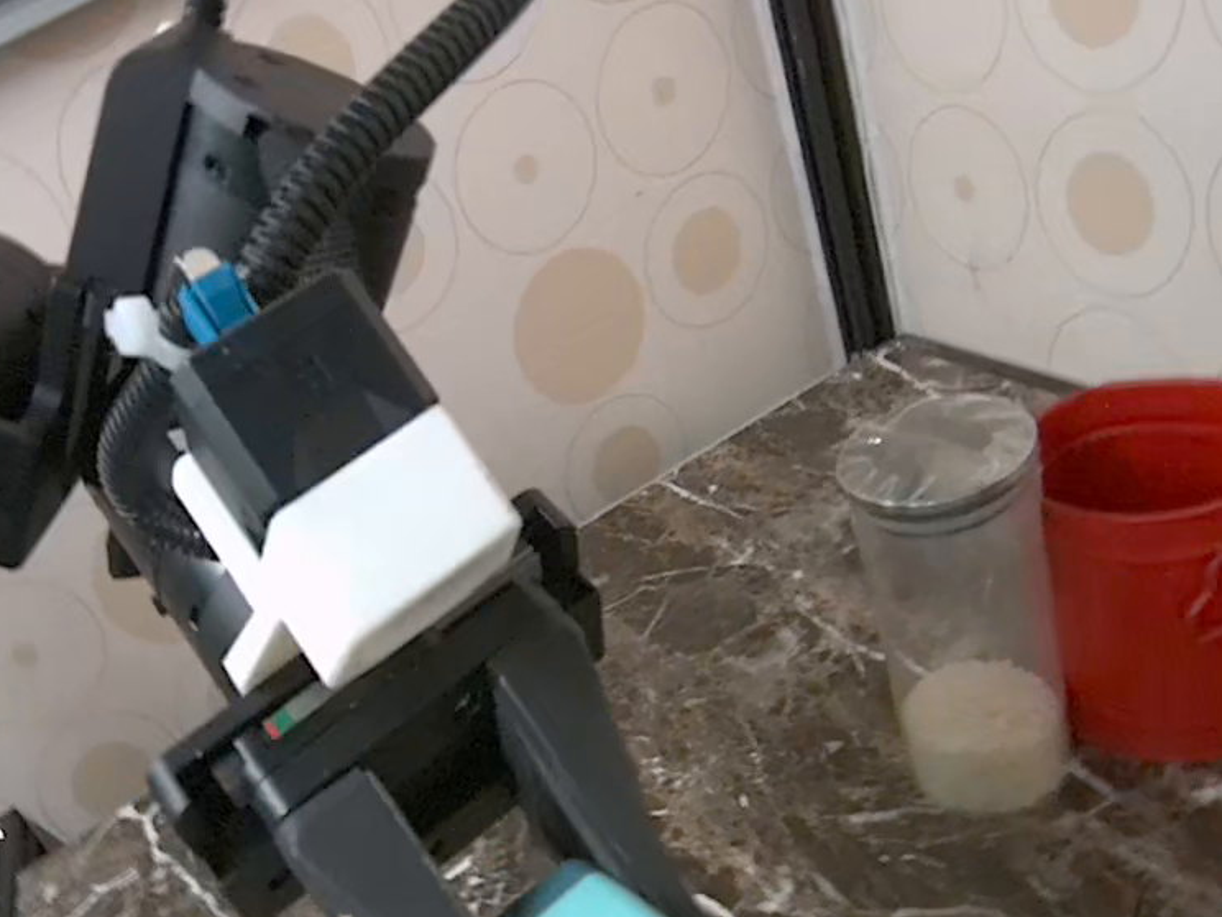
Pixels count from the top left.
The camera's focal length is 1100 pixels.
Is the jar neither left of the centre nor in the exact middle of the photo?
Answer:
yes
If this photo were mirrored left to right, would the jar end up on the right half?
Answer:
no
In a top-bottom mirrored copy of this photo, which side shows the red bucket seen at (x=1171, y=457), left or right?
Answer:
right
